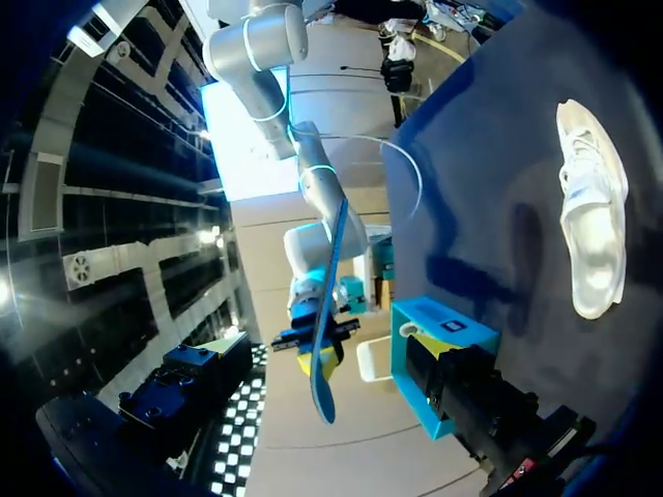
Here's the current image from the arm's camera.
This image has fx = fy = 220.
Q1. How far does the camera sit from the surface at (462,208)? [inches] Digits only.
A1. 18.9

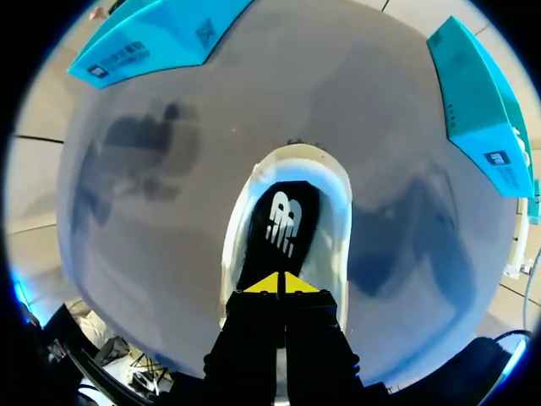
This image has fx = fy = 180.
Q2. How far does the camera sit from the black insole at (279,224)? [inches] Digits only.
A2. 6.1

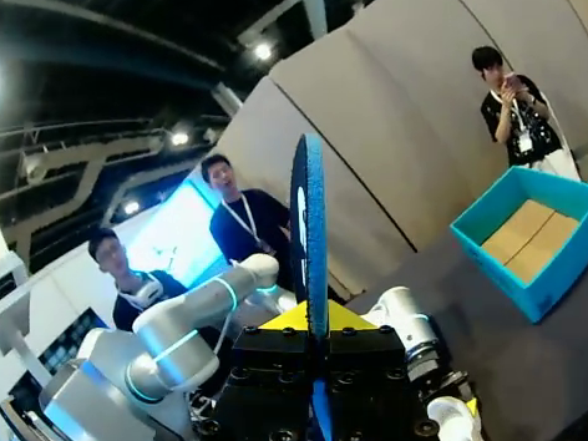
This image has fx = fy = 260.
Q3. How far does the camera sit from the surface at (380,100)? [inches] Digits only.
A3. 60.3

